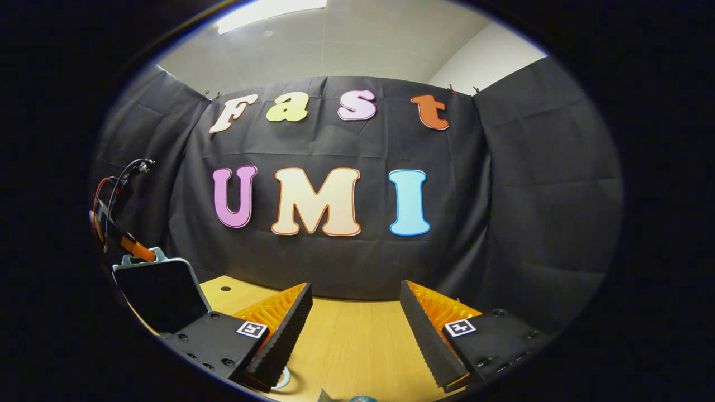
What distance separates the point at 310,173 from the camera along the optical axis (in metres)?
0.716

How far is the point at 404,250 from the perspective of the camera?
69.2cm

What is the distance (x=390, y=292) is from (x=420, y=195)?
0.494m

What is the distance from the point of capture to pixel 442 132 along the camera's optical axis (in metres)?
0.784

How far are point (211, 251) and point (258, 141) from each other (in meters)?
0.679

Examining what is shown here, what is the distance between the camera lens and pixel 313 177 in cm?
71.3

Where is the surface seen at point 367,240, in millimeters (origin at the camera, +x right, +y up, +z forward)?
(35, -156, 690)

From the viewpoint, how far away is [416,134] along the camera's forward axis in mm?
771

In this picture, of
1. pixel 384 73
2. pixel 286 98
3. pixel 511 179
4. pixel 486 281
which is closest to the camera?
pixel 511 179

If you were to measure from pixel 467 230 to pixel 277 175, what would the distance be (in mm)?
913

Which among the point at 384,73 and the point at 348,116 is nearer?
the point at 348,116

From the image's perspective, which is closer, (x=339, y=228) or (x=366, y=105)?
(x=339, y=228)

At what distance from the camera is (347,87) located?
32.11 inches

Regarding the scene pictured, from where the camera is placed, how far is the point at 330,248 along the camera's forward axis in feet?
2.232

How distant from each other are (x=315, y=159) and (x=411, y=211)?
47.2 cm

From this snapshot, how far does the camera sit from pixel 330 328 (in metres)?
0.475

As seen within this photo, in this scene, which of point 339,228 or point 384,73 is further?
point 384,73

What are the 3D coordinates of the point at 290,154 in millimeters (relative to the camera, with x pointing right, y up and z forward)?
(-301, 258, 725)

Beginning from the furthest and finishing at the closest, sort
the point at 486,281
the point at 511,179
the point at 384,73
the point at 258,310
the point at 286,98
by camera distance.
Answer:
the point at 384,73, the point at 286,98, the point at 486,281, the point at 511,179, the point at 258,310

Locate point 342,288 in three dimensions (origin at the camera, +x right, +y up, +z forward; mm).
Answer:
(-68, -396, 685)

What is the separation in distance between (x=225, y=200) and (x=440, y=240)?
995 mm

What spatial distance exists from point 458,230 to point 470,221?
3.27 inches

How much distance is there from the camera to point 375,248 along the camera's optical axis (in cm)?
68.9
